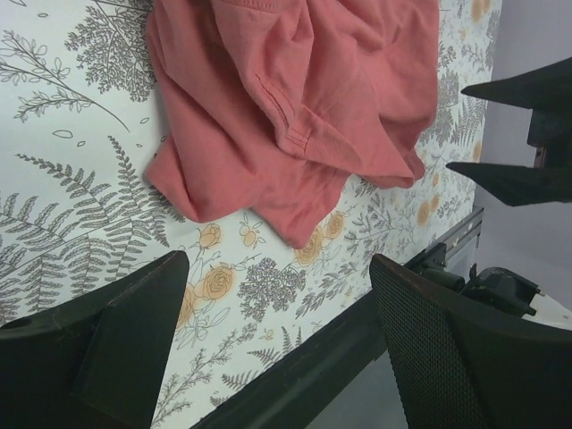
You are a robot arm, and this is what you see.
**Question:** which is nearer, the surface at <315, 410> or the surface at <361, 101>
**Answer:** the surface at <361, 101>

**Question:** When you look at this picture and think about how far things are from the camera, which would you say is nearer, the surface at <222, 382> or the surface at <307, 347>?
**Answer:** the surface at <222, 382>

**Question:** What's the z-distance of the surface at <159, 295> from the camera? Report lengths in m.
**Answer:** 0.117 m

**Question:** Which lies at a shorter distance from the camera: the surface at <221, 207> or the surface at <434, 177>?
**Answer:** the surface at <221, 207>

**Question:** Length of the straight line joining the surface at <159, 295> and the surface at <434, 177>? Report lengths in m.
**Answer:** 0.492 m

